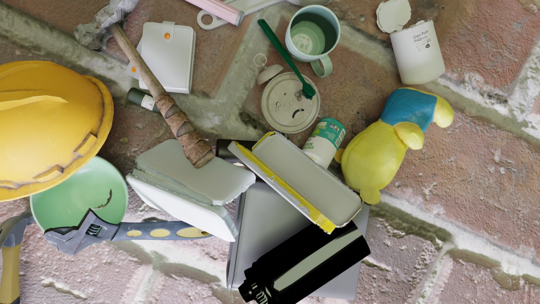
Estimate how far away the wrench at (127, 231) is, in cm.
63.4
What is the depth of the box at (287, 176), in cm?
59.3
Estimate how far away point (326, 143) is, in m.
0.655
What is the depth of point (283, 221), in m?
0.635
